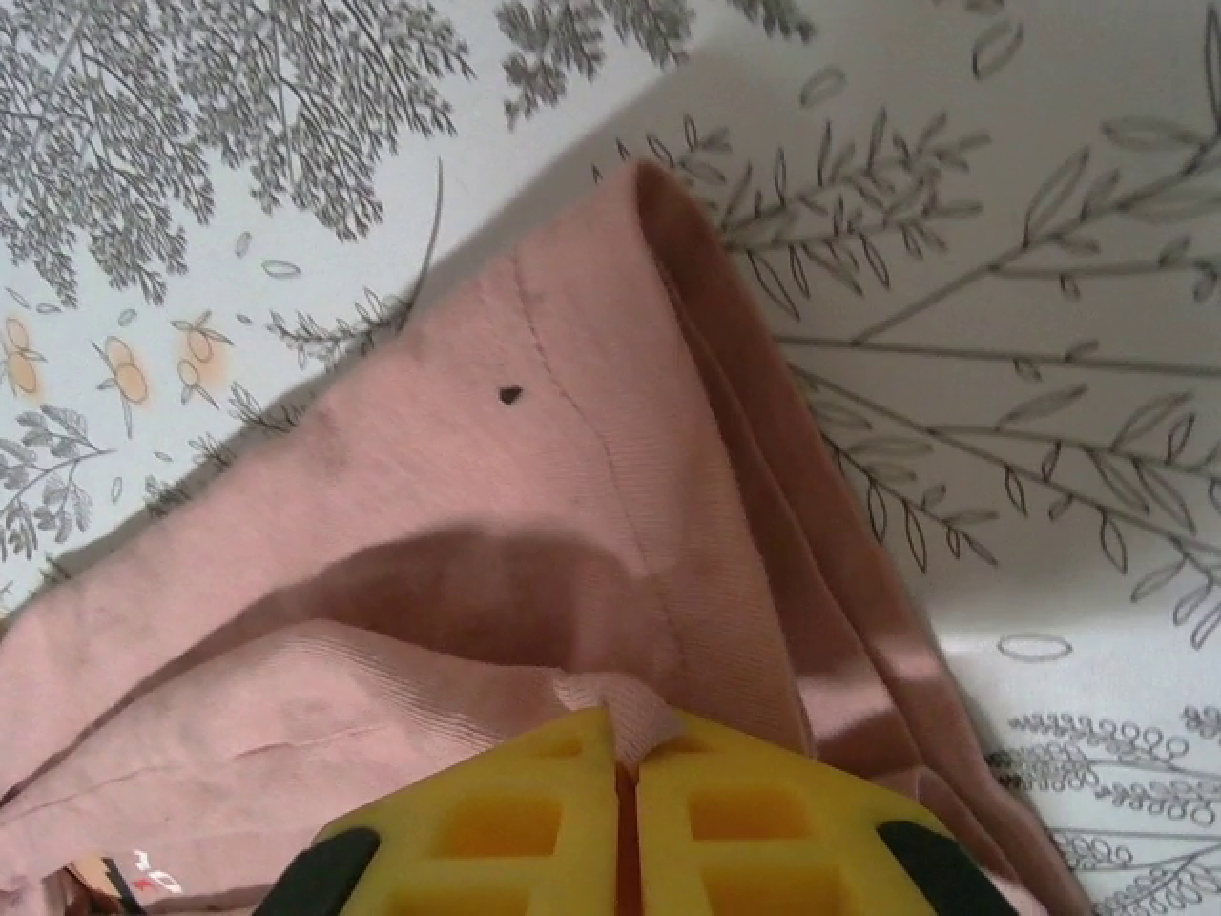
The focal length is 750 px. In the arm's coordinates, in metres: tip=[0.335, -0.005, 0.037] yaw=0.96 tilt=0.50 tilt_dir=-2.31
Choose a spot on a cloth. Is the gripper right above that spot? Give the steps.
Cloth: at (569, 500)
Going straight down, the gripper lands at: (663, 689)
Gap right in the picture ≈ -0.017 m
Gap up in the picture ≈ 0.023 m
Picture right, in the arm's axes = (cos(yaw), sin(yaw)) = (cos(0.96), sin(0.96)) = (0.574, 0.819)
Picture up, in the arm's axes = (-sin(yaw), cos(yaw)) = (-0.819, 0.574)
Move = gap right × picture right + gap up × picture up = -0.017 × (0.574, 0.819) + 0.023 × (-0.819, 0.574) = (-0.029, -0.001) m
Target = tip + move = (0.335, -0.005) + (-0.029, -0.001) = (0.306, -0.006) m
Distance to move = √((-0.029)² + (-0.001)²) = 0.029 m
Lined up (within 0.02 m)? 0.029 ≥ 0.02, so no
